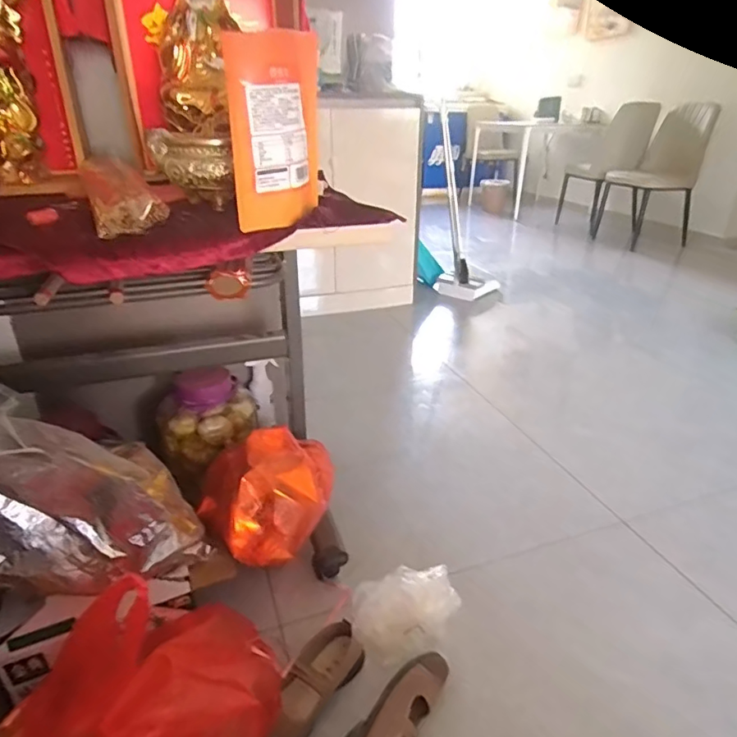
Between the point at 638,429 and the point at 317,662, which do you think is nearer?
the point at 317,662

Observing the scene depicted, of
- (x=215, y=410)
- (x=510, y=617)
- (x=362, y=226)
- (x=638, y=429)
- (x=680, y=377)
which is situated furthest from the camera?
(x=680, y=377)

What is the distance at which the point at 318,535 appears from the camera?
1050mm

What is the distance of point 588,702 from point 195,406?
87.2 cm

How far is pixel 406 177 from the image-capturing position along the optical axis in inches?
87.19

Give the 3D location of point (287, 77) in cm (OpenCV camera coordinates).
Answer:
(-9.3, -33.3, 60.8)

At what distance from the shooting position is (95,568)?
2.356ft

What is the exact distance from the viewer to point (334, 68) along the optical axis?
6.979 feet

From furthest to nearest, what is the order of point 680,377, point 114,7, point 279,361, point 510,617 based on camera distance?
point 680,377 → point 279,361 → point 510,617 → point 114,7

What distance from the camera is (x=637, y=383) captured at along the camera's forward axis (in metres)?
2.07

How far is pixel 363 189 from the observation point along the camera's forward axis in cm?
216.6

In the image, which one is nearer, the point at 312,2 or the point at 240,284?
the point at 240,284

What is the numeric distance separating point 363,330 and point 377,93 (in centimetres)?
95.4

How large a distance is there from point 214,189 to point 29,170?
1.188 ft

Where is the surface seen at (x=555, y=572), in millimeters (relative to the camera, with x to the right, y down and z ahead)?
(370, 404, 1052)

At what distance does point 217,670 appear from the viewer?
0.70 metres

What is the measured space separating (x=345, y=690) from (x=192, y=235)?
30.40 inches

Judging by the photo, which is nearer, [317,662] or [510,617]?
[317,662]

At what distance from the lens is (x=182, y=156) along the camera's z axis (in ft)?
2.32

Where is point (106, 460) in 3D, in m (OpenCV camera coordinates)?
(-0.269, 0.095, 0.545)

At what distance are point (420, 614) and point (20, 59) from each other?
43.42 inches

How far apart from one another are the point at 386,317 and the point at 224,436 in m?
1.39

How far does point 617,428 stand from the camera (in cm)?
163.1
